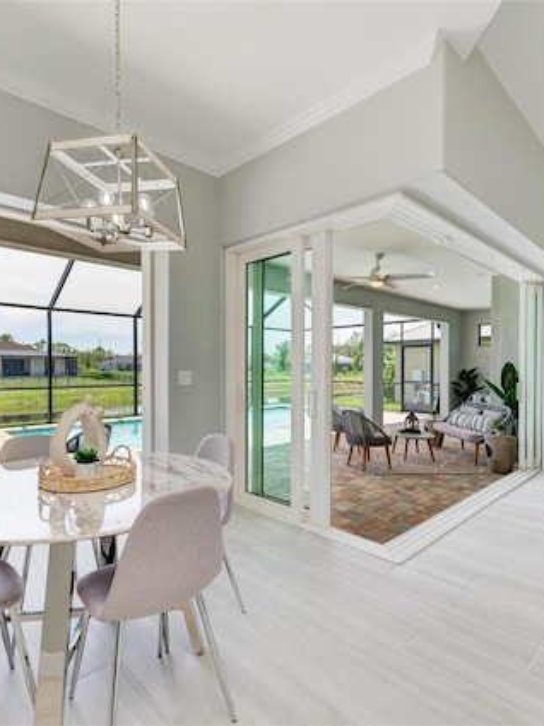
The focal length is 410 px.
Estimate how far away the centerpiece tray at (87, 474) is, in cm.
162.5
